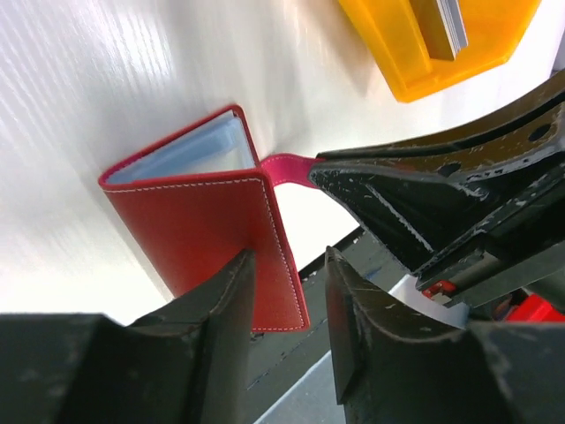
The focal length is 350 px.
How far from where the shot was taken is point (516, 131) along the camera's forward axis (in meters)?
0.129

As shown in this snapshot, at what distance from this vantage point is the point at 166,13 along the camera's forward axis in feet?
0.475

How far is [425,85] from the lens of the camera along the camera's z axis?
22.5cm

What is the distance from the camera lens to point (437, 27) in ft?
0.626

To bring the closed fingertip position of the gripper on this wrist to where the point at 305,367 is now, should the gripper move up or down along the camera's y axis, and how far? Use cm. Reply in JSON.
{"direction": "down", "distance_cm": 13.3}

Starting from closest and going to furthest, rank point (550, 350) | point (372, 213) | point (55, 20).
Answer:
point (550, 350)
point (55, 20)
point (372, 213)

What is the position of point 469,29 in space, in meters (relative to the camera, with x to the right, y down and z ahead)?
(0.117, -0.117, 0.219)

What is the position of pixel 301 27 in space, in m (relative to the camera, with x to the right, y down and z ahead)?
(0.008, -0.104, 0.193)

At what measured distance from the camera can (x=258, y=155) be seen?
207 millimetres

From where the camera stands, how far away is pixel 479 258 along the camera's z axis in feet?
0.462

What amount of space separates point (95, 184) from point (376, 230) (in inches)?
5.52

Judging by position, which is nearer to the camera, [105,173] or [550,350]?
[550,350]

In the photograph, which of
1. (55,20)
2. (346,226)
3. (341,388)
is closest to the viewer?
(341,388)

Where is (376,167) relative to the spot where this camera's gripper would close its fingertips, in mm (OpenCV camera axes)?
(42, -41, 17)

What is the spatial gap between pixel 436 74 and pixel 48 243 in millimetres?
235

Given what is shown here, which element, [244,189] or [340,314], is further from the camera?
[244,189]

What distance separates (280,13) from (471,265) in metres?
0.156

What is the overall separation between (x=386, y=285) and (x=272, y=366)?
0.165 m

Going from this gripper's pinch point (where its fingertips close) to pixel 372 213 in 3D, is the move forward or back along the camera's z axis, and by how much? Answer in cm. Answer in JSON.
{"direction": "forward", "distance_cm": 3.9}

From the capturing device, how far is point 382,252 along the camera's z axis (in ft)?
1.188

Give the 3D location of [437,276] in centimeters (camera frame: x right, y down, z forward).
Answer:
(7.0, 3.0, 16.1)

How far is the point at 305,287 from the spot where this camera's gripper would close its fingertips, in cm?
15.3

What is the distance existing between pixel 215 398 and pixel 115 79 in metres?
0.129

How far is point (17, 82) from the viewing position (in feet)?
0.398

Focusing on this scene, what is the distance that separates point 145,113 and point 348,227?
201 millimetres

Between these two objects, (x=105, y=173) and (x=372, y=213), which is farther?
(x=372, y=213)

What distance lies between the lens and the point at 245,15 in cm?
16.8
